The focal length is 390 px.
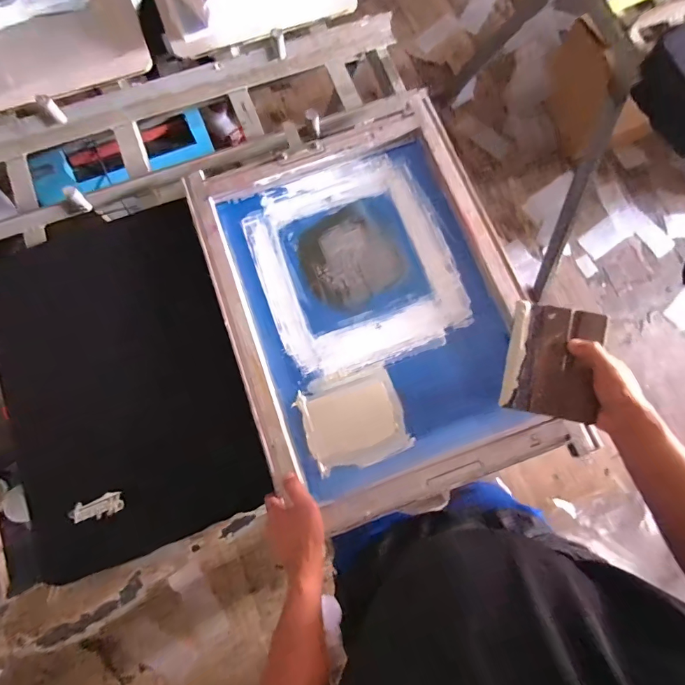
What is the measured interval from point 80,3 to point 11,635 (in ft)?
5.86

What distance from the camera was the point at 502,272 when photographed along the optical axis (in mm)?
646

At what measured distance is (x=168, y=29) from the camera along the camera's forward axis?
0.82 m

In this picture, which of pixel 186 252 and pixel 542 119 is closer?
pixel 186 252

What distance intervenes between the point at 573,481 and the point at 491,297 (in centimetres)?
104.4

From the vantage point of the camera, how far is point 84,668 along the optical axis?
1.27m

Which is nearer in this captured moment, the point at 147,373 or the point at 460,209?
the point at 460,209

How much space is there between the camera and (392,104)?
0.74 metres

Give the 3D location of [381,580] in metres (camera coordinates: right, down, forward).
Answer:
(0.053, 0.317, 0.525)

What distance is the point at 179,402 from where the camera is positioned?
89.9 centimetres

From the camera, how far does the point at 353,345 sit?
656 mm

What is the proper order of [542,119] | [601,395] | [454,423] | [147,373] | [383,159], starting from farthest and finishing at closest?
[542,119]
[147,373]
[383,159]
[454,423]
[601,395]

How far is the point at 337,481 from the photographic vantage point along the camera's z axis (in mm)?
611

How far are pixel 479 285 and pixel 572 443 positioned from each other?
28.6 cm

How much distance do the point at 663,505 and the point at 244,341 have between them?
58.5cm

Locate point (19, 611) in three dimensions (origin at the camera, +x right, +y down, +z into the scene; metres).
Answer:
(-1.050, 0.876, 1.294)

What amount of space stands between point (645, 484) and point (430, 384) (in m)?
0.29

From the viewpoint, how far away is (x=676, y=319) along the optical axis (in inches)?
61.75

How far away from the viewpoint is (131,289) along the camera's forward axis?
0.86 metres

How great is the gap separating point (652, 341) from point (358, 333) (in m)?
1.51

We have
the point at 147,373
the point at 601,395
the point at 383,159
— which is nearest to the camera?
the point at 601,395

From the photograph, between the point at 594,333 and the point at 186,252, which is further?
the point at 186,252

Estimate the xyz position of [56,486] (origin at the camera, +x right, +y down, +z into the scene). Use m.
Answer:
(-0.482, 0.241, 0.666)
